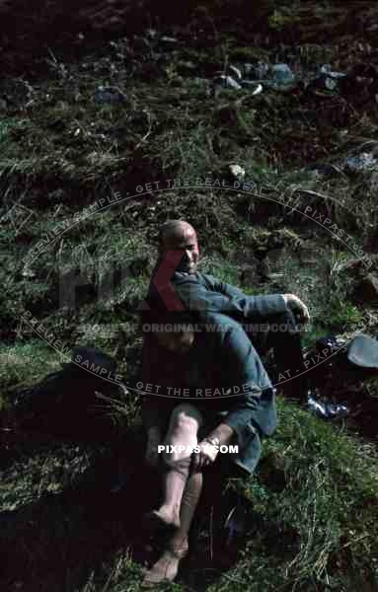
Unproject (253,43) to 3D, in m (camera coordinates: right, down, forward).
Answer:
(0.57, -2.25, 6.38)

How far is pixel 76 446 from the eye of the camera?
3.86 meters

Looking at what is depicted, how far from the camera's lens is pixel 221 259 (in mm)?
4801

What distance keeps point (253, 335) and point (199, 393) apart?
2.24ft

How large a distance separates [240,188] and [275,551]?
269cm

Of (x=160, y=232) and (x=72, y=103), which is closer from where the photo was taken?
(x=160, y=232)

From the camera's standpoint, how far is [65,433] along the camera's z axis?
3.95 metres

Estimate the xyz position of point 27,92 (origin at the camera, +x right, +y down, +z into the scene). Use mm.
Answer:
(-1412, -1778, 6230)

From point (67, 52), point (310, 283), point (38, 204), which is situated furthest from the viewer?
point (67, 52)

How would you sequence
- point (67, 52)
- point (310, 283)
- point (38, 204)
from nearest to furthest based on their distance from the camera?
point (310, 283) → point (38, 204) → point (67, 52)

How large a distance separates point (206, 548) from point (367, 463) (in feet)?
2.97

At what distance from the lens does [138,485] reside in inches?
144

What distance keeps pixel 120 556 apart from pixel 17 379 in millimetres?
1363

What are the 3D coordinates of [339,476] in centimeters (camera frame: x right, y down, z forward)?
(73, 88, 348)

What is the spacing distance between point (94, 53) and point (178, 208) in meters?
2.27

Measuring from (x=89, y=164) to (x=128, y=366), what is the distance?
195 centimetres

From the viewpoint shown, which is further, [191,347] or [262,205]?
[262,205]

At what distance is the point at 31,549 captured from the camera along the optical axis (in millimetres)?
3590

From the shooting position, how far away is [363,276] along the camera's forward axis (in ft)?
14.7

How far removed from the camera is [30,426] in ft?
13.3

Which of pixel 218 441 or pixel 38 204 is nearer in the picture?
pixel 218 441

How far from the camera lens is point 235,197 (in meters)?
5.16

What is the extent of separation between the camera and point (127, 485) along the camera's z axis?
3668mm
